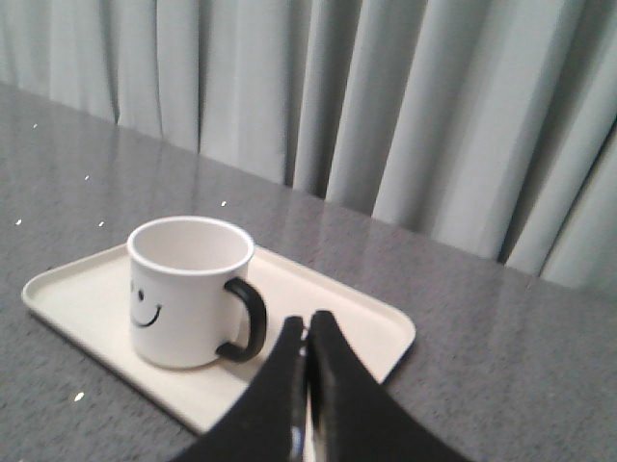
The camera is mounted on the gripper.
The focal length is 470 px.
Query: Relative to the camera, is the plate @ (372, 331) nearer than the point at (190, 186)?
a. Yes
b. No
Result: a. Yes
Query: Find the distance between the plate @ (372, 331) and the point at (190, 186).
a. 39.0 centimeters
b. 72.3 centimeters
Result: a. 39.0 centimeters
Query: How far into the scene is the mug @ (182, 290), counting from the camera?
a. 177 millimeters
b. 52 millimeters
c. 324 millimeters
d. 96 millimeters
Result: c. 324 millimeters
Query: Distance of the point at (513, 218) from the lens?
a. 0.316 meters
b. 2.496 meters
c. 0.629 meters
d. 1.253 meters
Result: c. 0.629 meters
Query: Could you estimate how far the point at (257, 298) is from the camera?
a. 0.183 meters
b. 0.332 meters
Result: b. 0.332 meters
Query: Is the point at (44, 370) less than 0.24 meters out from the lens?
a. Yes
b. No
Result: b. No
